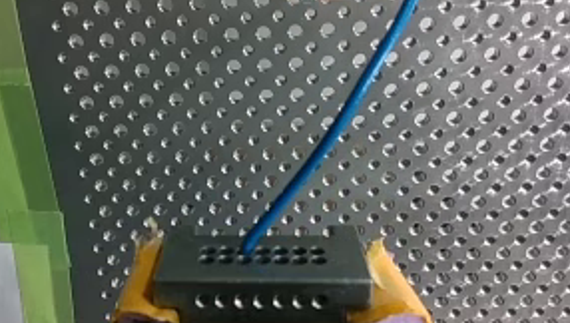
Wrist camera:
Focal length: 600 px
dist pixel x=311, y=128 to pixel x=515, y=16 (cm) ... 13.9
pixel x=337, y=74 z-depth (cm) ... 38.5
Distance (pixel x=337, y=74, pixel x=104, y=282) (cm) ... 23.1
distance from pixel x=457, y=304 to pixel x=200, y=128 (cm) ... 22.7
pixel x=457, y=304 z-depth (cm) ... 44.6
